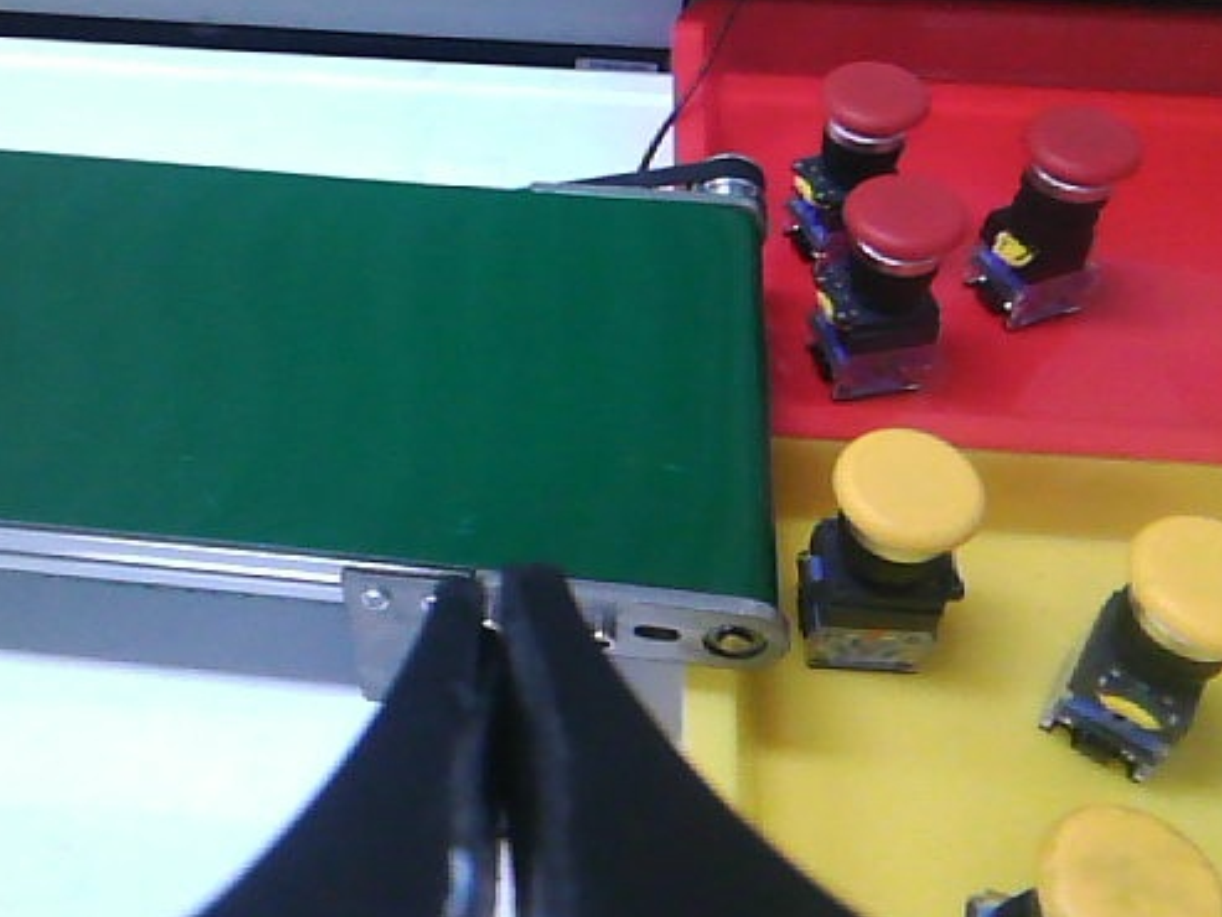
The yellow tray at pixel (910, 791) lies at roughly 13 inches from the camera.
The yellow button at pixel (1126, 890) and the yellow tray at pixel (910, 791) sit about 4 inches from each other.
